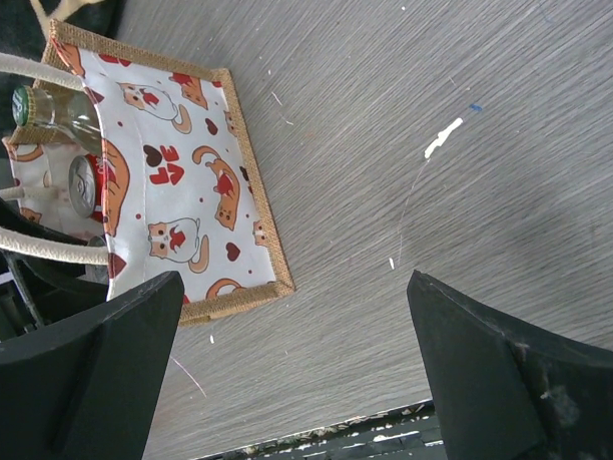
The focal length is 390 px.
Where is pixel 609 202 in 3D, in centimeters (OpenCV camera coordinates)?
(15.5, -1.4, 20.1)

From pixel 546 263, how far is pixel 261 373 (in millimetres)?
261

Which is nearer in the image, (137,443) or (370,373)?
(137,443)

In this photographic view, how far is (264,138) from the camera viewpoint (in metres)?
0.349

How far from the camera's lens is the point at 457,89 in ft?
0.802

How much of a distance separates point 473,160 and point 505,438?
7.51 inches

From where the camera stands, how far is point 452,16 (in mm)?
243

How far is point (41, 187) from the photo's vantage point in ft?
1.145

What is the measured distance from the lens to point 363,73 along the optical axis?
28.4 cm

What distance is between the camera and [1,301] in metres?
0.248

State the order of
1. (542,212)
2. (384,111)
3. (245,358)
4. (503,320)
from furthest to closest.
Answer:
(245,358), (384,111), (542,212), (503,320)

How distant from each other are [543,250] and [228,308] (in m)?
0.209

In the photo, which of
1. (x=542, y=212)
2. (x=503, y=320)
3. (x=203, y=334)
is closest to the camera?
(x=503, y=320)

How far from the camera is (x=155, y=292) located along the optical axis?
4.77 inches

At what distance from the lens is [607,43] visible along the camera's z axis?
0.650ft

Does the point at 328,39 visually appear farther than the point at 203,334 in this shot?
No

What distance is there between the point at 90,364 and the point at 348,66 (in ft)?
0.879

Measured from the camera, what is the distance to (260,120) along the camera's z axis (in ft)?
1.151

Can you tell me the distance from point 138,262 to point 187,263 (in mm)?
39

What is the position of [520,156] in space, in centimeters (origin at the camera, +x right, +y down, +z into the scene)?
(12.2, -4.2, 22.5)

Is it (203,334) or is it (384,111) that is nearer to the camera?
(384,111)

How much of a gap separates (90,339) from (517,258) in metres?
0.223

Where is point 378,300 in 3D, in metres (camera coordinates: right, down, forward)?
(0.052, 0.051, 0.288)
